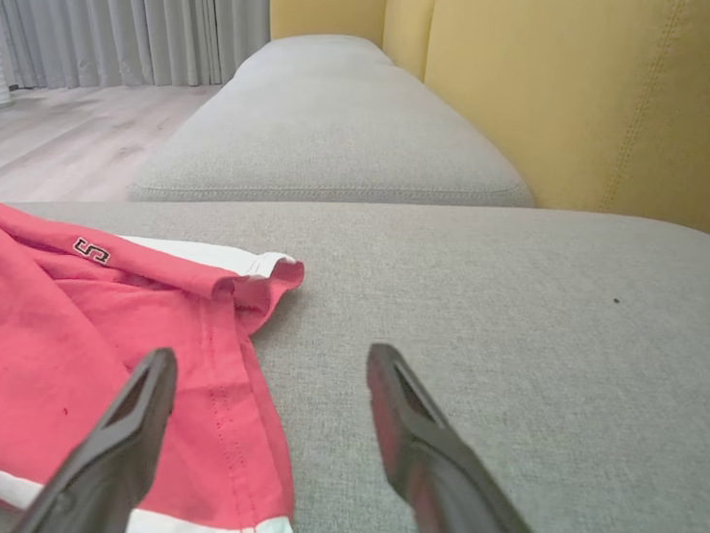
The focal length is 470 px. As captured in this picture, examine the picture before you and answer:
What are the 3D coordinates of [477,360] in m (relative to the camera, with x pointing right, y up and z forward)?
(0.061, -0.048, 0.252)

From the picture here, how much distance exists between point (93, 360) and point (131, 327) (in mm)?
31

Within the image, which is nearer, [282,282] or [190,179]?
[282,282]

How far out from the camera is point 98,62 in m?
3.490

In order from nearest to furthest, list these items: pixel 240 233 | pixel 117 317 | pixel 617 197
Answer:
pixel 117 317
pixel 240 233
pixel 617 197

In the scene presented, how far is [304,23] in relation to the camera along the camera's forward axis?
8.823 feet

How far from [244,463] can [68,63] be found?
14.014 feet

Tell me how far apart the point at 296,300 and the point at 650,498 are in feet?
0.612

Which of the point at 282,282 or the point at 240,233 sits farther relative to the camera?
the point at 240,233

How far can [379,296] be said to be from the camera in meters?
0.293

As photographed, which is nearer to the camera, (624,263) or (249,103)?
(624,263)

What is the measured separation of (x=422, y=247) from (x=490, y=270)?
51 millimetres

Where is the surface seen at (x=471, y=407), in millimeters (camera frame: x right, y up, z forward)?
(52, -65, 223)

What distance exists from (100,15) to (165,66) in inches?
22.45

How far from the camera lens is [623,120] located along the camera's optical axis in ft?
1.959

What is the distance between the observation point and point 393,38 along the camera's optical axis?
2224mm

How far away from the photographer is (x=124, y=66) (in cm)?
351.1

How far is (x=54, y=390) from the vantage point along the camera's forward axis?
176 mm

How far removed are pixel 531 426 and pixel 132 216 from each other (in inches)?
13.37

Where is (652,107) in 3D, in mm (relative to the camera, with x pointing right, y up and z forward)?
(309, 165, 574)

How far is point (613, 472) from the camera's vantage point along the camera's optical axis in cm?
20.2

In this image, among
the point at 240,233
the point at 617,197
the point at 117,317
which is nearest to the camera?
the point at 117,317

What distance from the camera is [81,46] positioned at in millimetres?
3433
